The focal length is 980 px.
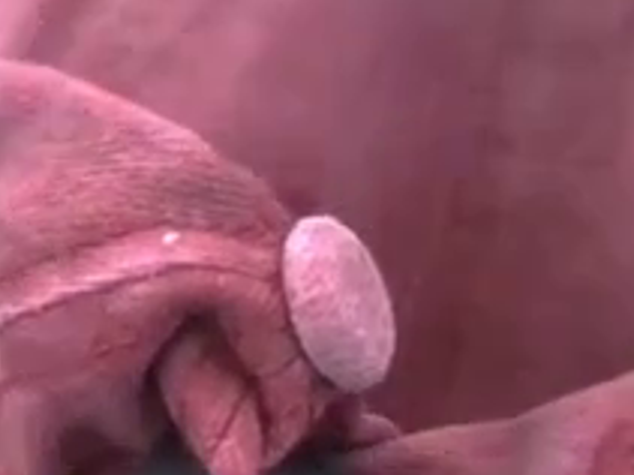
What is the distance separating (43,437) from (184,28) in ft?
0.207

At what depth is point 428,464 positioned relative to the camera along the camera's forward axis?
0.369ft

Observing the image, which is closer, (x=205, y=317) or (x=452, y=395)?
(x=205, y=317)

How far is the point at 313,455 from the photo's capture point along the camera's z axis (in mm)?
100

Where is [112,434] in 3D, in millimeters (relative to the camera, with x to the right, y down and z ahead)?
(-22, 22, 104)

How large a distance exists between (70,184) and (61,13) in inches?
1.68

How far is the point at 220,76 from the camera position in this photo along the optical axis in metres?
0.137

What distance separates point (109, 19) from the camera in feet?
0.456

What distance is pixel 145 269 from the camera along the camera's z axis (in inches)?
3.97

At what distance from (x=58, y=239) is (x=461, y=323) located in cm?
7.2

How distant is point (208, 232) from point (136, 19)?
47 mm

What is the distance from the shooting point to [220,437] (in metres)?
0.096

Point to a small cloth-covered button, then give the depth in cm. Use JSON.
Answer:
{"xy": [338, 302], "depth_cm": 10.3}

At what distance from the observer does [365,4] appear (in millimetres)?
147

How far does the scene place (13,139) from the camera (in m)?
0.107

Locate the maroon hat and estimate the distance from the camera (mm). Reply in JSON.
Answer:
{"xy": [70, 365], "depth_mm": 102}

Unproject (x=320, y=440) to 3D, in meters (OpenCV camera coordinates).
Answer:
(0.000, 0.022, 0.105)
